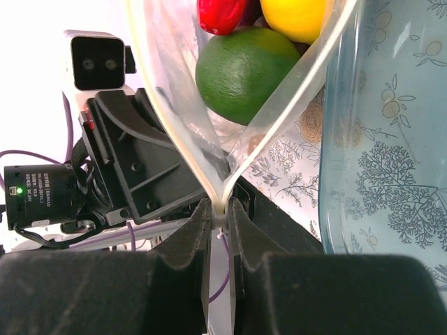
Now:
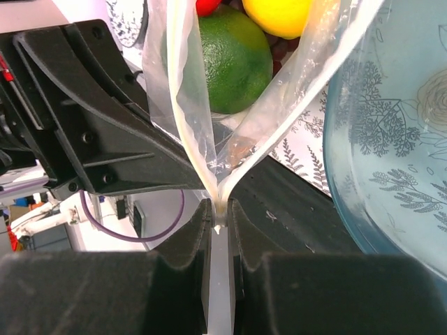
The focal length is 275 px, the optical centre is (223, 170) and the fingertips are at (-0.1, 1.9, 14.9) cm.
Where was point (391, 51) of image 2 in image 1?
[420, 137]
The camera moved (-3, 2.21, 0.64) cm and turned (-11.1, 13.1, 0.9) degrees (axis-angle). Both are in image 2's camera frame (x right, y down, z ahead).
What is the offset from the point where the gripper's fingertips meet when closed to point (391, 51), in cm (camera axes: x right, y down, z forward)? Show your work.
Same point in image 1: (420, 137)
Lens distortion: small
Without the rotation = (420, 137) rotated by (11.1, -13.1, -0.9) degrees = (342, 86)
Shift in x = 342 - 391 = -49 px
Pixels from centre = 342 - 223 = 119 px
Depth = (focal length * move right - pixels from centre * move ahead) / shift = (275 * (-3) - 119 * 0.64) / (-49) = (-825 - 76.16) / (-49) = -901.16 / (-49) = 18.4 cm
Right of the camera: about 11.4 cm
Down from the camera: about -8.1 cm
Offset = (right, down, depth) - fingertips = (11.4, -8.1, 18.4) - (-0.1, 1.9, 14.9) = (11.5, -10.0, 3.5) cm
Would the fingertips close on that exact spot? no
